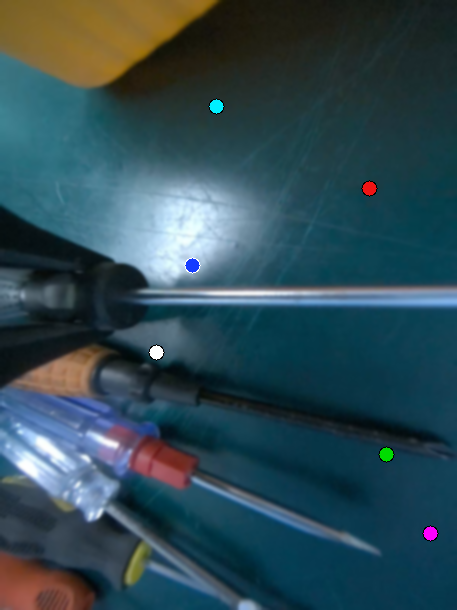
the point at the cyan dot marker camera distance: 10.4 centimeters.
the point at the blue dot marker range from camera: 11.2 centimeters.
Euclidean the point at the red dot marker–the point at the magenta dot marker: 11.3 centimeters.
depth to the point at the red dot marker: 8.6 centimeters.
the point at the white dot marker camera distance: 11.9 centimeters.
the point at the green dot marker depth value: 8.8 centimeters.
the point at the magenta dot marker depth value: 8.6 centimeters.
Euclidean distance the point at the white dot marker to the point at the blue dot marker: 4.2 centimeters.
